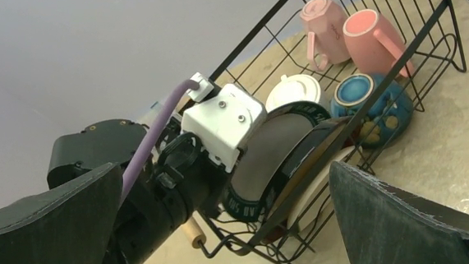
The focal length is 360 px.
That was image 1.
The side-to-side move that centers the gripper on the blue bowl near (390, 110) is 0.231 m to the right.
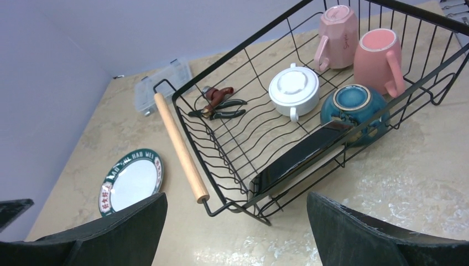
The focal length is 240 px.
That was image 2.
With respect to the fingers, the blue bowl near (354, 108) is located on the right.
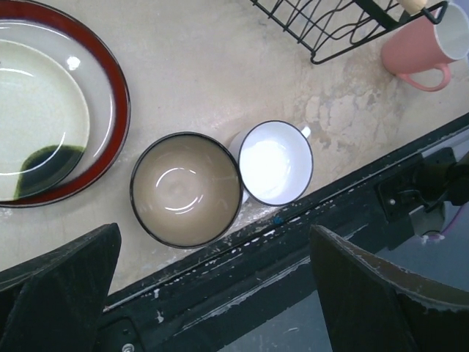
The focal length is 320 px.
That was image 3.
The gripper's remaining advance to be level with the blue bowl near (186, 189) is 0.174 m.
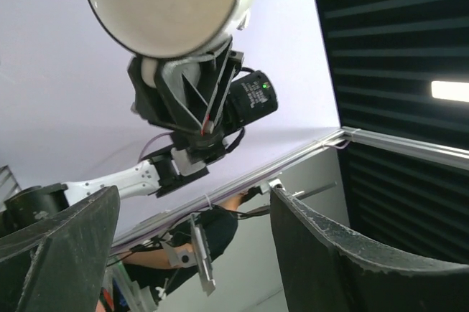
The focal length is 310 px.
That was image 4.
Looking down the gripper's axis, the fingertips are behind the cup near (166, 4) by 0.120 m.
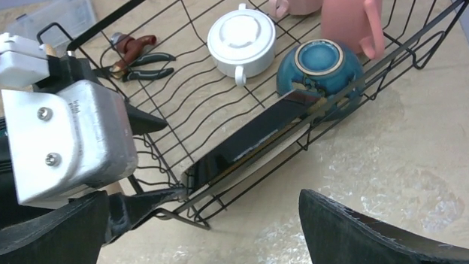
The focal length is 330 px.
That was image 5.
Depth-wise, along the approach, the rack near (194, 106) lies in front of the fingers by 0.331 m.
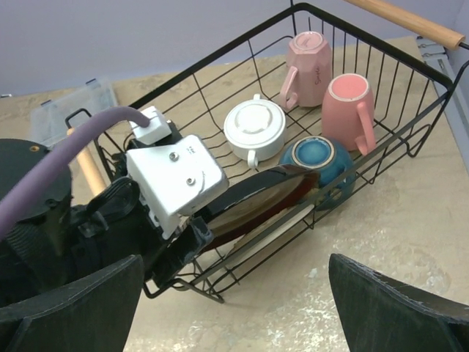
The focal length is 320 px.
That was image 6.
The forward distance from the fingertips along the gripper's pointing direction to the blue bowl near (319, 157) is 0.273 m.
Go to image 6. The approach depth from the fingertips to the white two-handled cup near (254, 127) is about 0.366 m.
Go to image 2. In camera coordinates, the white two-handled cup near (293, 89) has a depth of 0.496 m.
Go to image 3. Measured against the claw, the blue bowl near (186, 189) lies left.
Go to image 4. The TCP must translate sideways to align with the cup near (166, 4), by 0.020 m to the left.
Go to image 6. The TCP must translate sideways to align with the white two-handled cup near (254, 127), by 0.033 m to the right.
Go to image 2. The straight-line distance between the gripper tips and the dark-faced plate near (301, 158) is 0.172 m.
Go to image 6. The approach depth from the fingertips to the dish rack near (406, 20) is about 0.353 m.
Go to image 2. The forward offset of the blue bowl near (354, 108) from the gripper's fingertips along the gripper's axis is 0.242 m.
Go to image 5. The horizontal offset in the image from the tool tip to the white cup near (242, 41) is 0.061 m to the right.
